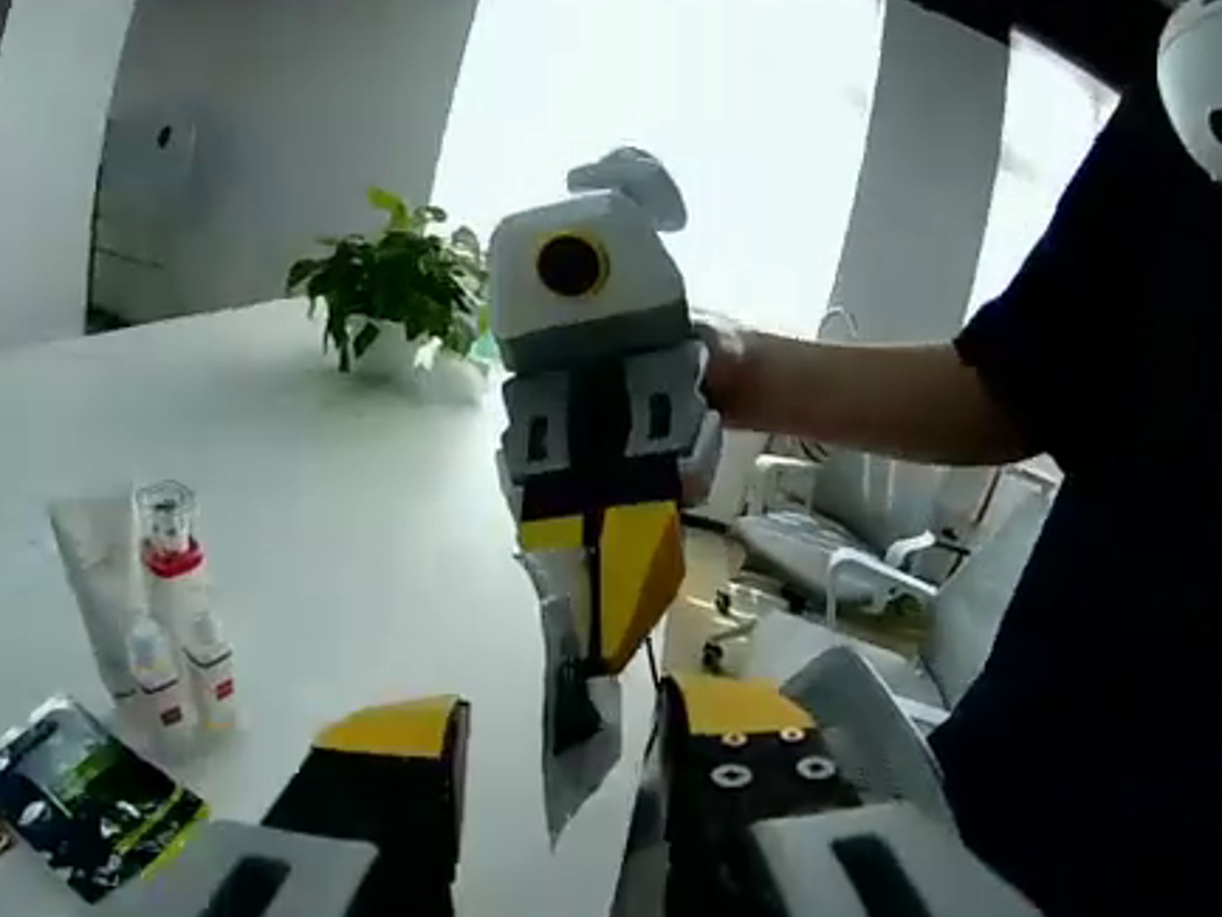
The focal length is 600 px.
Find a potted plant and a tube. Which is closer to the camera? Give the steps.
Potted plant: pixel (393, 280), depth ≈ 102.6 cm
Tube: pixel (162, 624), depth ≈ 29.5 cm
Compare the depths: 29.5 < 102.6
Closer to the camera: tube
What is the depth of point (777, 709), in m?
0.09
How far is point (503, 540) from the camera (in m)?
0.70
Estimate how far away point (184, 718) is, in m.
0.29
